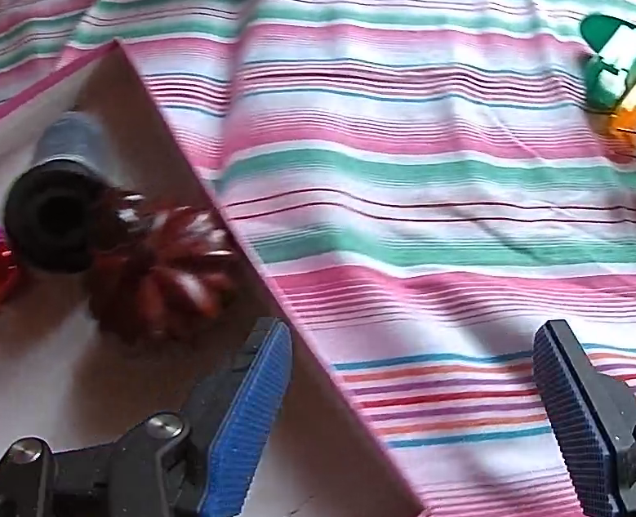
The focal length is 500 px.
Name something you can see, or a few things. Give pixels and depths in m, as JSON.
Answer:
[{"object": "black cylinder", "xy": [55, 204], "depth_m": 0.195}]

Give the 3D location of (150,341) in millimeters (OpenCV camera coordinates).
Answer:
(-59, 30, 168)

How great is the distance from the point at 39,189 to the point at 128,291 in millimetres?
67

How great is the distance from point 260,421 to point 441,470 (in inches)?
3.52

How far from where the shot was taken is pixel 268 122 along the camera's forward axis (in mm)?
249

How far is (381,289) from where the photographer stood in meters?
0.192

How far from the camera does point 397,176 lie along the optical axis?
23.2cm

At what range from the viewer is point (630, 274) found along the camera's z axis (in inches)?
7.55

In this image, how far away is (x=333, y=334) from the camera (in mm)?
191

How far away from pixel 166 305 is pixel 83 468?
0.308ft

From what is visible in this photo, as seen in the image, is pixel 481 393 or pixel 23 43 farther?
pixel 23 43

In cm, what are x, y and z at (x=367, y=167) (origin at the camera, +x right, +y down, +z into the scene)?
(2.3, -4.3, 23.5)

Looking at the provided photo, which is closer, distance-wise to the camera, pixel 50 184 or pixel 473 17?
pixel 50 184

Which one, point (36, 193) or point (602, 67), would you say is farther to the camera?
point (602, 67)

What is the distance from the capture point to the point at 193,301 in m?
0.170

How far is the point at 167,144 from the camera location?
0.230 meters

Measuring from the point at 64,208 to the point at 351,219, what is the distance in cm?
12.5

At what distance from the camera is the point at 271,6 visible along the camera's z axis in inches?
12.18
